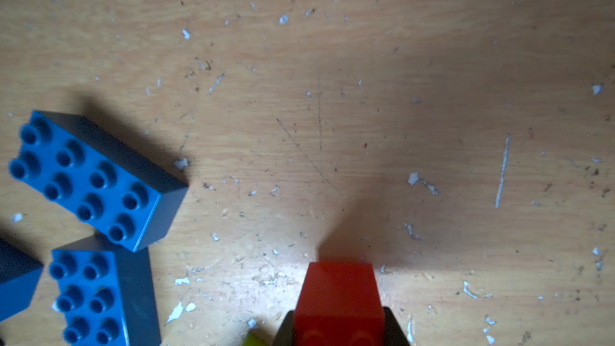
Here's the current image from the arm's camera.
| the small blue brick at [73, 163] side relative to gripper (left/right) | left |
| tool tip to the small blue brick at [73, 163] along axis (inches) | 1.1 |
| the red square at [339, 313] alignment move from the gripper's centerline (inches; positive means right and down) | (0.1, -0.8) |
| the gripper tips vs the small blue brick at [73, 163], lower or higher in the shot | lower |
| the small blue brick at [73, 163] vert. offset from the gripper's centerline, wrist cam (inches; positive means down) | -2.1 |
